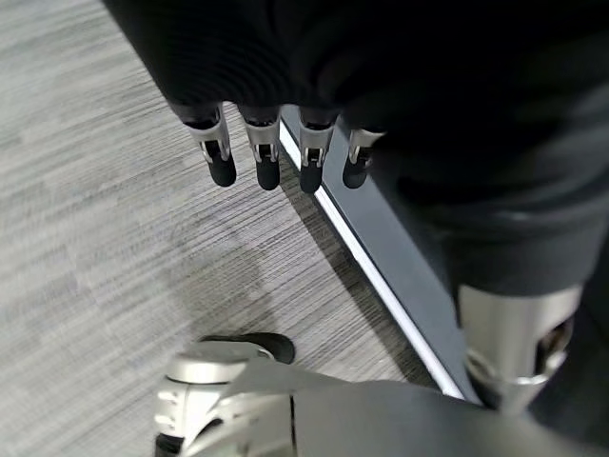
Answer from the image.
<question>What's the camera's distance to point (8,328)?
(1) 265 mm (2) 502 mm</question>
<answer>2</answer>
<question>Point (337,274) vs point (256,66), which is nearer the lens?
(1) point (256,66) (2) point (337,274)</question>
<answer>1</answer>
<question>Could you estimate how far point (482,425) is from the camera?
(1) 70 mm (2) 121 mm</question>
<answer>1</answer>
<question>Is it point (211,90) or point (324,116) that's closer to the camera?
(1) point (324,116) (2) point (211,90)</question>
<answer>2</answer>
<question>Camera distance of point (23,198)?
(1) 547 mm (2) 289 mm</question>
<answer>1</answer>
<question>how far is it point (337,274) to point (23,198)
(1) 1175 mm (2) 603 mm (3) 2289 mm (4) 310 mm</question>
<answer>2</answer>
